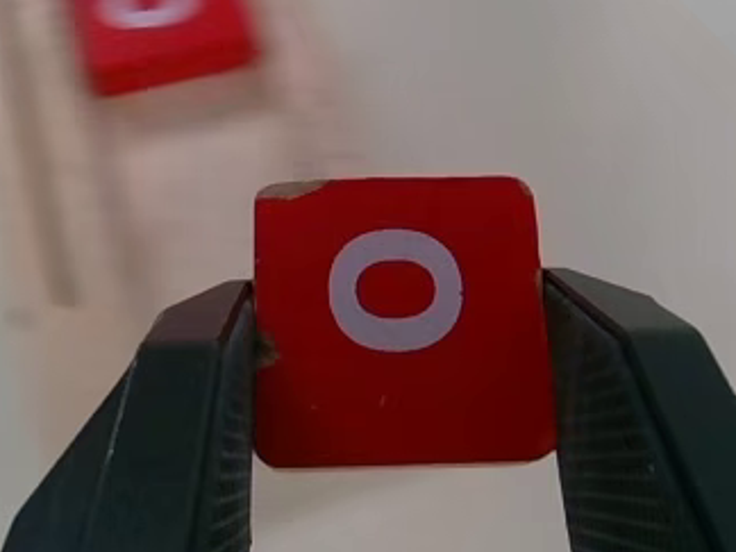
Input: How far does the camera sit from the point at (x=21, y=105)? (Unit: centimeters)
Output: 15.7
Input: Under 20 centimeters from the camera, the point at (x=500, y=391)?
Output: Yes.
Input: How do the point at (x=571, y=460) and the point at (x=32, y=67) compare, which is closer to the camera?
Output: point at (x=571, y=460)
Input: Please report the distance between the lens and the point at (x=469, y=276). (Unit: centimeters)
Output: 10.0
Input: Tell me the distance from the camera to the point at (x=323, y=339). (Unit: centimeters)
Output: 9.7
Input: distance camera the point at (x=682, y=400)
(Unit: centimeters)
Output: 7.0
